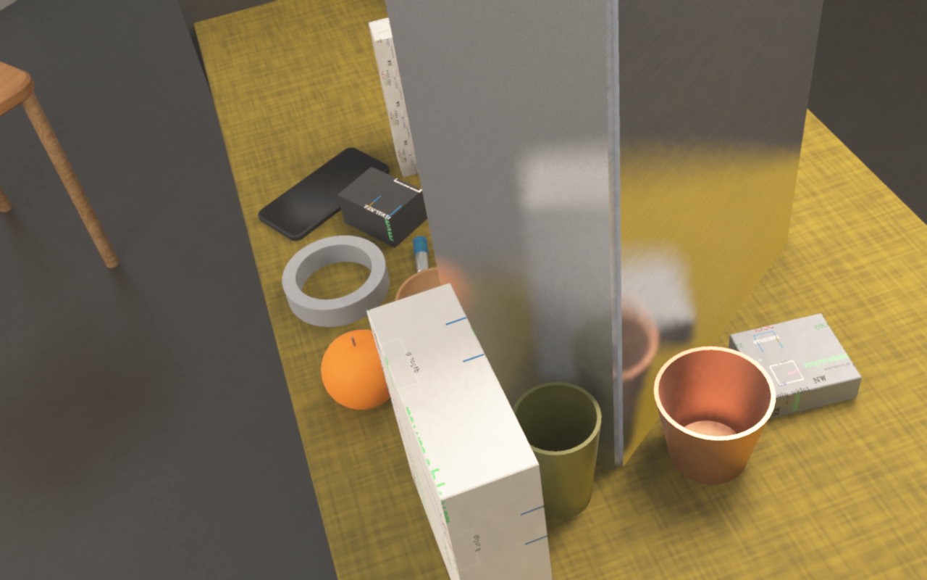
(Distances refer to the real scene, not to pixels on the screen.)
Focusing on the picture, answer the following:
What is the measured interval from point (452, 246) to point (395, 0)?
0.662 feet

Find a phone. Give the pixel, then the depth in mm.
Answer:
(317, 195), 1095 mm

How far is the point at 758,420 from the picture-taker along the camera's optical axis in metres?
0.780

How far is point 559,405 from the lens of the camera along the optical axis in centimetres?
77.1

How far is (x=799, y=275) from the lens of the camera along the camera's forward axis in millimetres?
941

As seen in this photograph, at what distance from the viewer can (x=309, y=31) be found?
135.1 centimetres

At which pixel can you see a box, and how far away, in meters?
(801, 363), 0.834 meters

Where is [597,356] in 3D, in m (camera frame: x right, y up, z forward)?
(0.096, -0.048, 0.727)

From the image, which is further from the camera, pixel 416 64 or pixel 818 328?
pixel 818 328

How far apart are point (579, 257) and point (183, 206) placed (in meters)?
1.733

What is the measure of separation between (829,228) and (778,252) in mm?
66

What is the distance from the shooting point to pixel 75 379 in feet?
6.280

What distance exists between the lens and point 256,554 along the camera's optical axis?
63.09 inches

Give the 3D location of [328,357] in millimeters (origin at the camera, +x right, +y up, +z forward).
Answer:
(-116, -58, 863)

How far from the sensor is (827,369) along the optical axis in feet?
2.712

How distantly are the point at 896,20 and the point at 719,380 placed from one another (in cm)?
194.0

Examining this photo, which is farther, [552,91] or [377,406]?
[377,406]

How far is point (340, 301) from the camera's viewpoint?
3.134 ft
